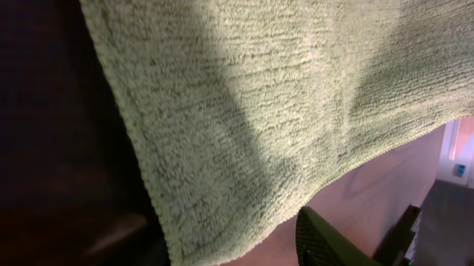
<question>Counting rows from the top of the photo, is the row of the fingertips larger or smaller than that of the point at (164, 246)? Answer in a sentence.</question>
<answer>The row number is smaller for the fingertips.</answer>
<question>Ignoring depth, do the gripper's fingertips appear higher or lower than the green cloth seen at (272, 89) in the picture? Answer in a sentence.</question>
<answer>The gripper's fingertips are lower in the picture.</answer>
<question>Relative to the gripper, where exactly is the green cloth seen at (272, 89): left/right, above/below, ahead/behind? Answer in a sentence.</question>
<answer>It needs 1.6 cm right, 4.2 cm up and 3.6 cm forward.</answer>
